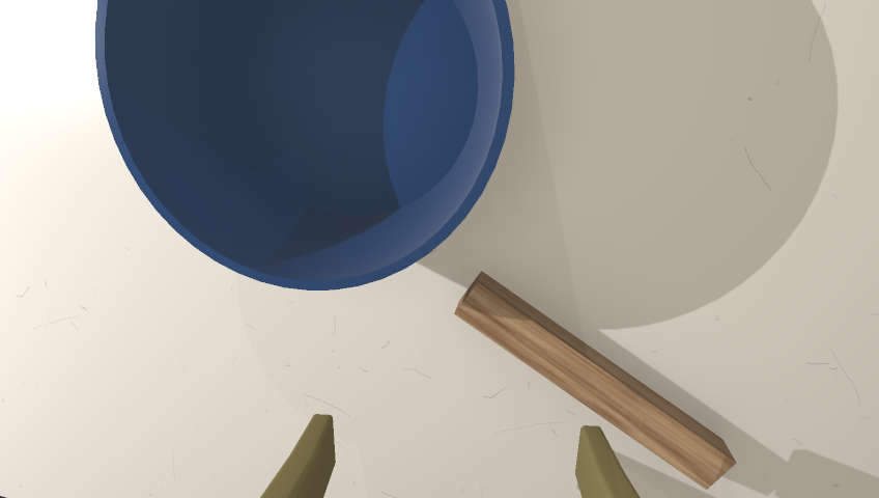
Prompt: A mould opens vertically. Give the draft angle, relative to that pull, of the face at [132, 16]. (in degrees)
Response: 10

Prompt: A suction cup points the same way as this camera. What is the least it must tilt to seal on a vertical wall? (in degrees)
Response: 72

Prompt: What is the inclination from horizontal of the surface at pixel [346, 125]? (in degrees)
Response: 0

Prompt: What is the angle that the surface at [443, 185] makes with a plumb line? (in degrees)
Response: 19

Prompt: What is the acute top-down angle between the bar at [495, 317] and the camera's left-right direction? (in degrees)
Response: 34

